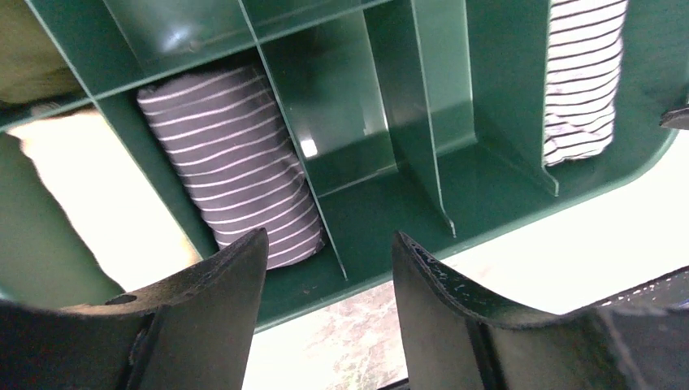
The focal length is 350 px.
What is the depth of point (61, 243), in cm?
15.8
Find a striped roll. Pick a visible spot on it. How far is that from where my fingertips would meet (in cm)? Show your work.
Where the fingertips would meet: pixel (329, 238), depth ≈ 14.9 cm
Striped roll: pixel (211, 111), depth ≈ 14.5 cm
Forward = object depth - fingertip depth = 14.5 - 14.9 = -0.4 cm
Right of the fingertips ≈ -4.9 cm
Down from the fingertips ≈ -5.3 cm
Total distance = sqrt(forward^2 + right^2 + down^2) = sqrt((-0.4)^2 + (-4.9)^2 + (-5.3)^2) = 7.2 cm
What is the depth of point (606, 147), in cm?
19.2
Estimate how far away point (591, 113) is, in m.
0.177
